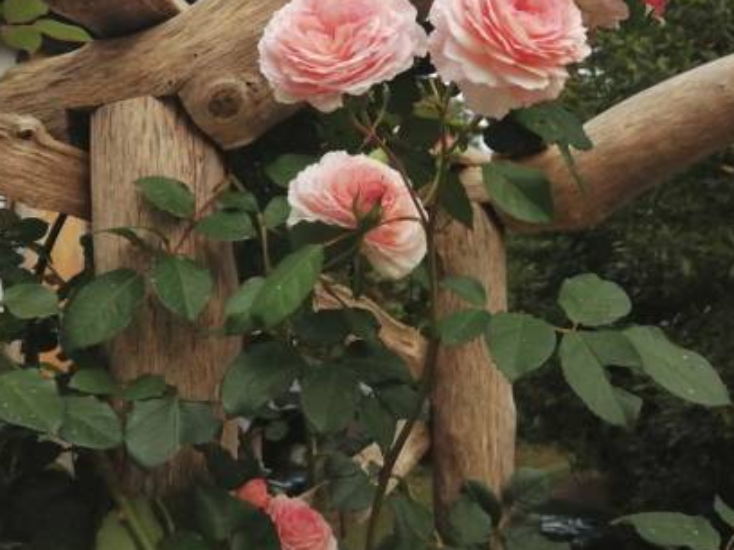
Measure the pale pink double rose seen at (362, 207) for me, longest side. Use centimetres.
Along its longest axis, the pale pink double rose seen at (362, 207) measures 8.6 cm.
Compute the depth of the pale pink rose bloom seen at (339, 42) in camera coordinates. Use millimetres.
From the lens, the pale pink rose bloom seen at (339, 42) is about 686 mm away.
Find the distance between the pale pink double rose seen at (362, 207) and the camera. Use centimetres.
The pale pink double rose seen at (362, 207) is at a depth of 72.1 cm.
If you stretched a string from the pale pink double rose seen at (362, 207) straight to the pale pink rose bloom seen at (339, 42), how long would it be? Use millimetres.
The real-world distance between the pale pink double rose seen at (362, 207) and the pale pink rose bloom seen at (339, 42) is approximately 99 mm.
